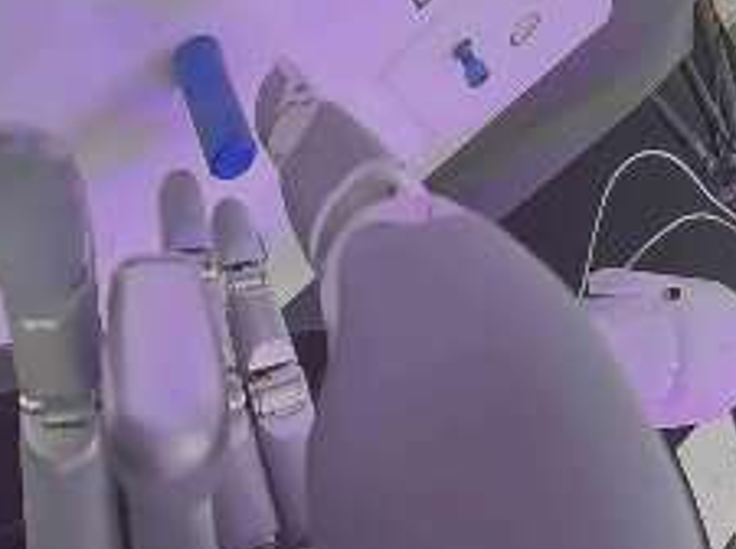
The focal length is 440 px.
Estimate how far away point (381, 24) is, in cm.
18.9
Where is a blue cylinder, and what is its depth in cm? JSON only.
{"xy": [224, 135], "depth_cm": 12.4}
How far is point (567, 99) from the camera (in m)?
0.409
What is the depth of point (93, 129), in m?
0.146
